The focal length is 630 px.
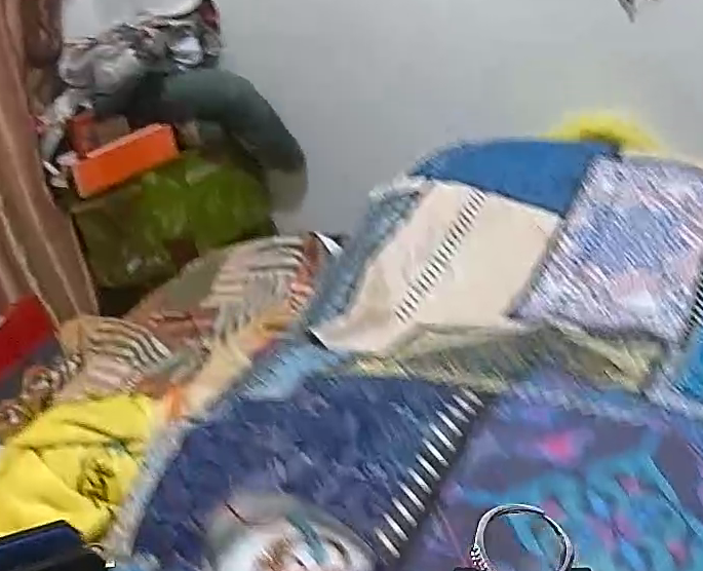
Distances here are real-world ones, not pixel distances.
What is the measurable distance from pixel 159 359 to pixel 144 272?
0.827 meters

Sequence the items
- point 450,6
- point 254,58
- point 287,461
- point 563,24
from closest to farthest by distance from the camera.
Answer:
point 287,461
point 563,24
point 450,6
point 254,58

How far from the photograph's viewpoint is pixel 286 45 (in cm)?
175.2

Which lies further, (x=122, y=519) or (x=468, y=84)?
(x=468, y=84)

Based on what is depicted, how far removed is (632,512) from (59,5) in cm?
237.8

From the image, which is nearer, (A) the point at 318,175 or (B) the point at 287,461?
(B) the point at 287,461

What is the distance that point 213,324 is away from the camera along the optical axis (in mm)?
1112

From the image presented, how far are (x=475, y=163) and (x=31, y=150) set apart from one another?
5.090ft

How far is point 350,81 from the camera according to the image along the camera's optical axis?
5.570 ft

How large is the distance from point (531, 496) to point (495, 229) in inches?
17.94

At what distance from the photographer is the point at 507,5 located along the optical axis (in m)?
1.380

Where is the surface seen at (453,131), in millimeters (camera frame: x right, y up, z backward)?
(244, 402, -1603)

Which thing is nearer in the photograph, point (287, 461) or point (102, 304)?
point (287, 461)

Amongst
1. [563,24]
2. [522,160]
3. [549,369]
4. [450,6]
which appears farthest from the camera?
[450,6]

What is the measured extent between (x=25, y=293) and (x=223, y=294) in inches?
38.21

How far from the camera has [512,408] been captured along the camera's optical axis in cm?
35.6

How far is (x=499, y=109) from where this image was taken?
1.510 metres

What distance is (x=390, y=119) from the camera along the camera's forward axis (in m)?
1.685

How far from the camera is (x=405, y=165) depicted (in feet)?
5.655

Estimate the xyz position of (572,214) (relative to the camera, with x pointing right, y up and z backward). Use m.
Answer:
(0.252, 0.090, -0.712)

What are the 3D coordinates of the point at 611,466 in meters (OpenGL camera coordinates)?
(0.133, -0.092, -0.298)

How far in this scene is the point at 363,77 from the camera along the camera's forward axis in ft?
5.475

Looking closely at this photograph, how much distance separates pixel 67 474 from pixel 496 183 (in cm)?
57.9
